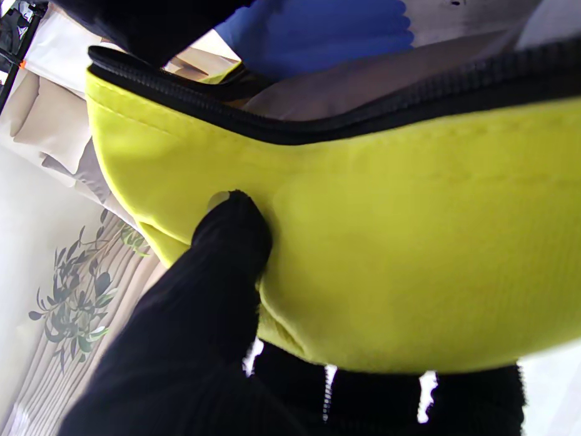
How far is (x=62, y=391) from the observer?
70.8cm

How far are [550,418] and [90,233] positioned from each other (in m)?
0.896

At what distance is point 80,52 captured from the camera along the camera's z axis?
2.920 ft

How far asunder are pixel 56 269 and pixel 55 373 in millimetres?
225

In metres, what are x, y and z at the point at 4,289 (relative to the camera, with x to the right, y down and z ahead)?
(-0.682, 0.170, 0.801)

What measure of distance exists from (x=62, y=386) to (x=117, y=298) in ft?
0.729

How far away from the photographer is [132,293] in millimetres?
707

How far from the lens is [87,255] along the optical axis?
762 mm

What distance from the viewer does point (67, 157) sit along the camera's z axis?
2.785 ft

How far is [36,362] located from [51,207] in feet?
1.164

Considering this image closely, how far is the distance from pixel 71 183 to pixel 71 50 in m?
0.361

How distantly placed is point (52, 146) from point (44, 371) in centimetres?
53.6

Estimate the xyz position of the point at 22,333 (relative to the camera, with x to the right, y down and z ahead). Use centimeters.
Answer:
(-60.9, 26.2, 76.2)

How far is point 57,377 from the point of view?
2.351 ft

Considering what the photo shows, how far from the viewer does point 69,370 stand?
71.2 centimetres

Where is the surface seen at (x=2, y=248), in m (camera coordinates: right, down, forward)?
(-0.709, 0.074, 0.830)

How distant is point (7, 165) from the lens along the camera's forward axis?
0.884 metres

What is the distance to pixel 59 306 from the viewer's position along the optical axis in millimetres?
751
